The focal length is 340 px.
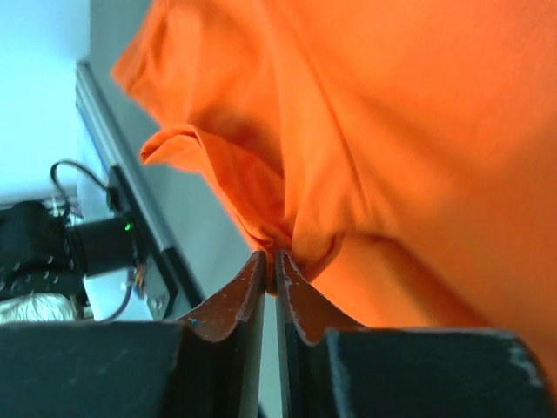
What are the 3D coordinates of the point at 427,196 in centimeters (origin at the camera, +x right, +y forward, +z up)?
(5.2, 11.8, 0.5)

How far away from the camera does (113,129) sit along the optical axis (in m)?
0.43

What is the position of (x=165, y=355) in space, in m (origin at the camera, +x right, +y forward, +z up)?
(-0.011, 0.033, -0.014)

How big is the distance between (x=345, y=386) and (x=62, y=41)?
619 millimetres

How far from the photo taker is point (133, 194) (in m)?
0.39

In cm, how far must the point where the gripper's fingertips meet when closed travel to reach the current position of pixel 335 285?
3.6

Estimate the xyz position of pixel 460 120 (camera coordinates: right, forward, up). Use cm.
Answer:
(5.8, 10.7, 2.9)

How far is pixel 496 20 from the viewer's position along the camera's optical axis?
0.09 metres

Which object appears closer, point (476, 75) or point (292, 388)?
point (292, 388)

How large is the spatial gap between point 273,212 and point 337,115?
0.06 m

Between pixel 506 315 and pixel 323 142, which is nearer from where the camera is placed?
pixel 506 315

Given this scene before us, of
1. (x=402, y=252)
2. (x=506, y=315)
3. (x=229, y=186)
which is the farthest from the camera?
(x=229, y=186)

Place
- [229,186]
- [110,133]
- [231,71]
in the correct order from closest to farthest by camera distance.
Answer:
[229,186], [231,71], [110,133]

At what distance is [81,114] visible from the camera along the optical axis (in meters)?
0.53

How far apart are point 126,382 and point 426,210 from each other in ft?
0.37

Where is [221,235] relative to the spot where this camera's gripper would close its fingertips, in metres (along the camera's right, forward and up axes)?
(-0.039, 0.106, 0.003)

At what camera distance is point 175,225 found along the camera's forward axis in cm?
32.4

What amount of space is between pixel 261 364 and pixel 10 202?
2.133 feet

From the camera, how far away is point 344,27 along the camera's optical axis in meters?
0.13

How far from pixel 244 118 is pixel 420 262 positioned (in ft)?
0.40

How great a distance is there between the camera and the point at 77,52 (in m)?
0.51

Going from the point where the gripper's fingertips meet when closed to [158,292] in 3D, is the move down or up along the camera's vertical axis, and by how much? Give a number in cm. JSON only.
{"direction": "down", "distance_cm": 6.5}

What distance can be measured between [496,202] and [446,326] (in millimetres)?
48

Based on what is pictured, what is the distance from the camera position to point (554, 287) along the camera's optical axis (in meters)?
0.10

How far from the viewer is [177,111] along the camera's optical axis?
24.2 centimetres

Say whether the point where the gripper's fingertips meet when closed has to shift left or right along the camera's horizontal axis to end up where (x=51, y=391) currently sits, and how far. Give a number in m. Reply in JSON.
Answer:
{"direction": "left", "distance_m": 0.017}
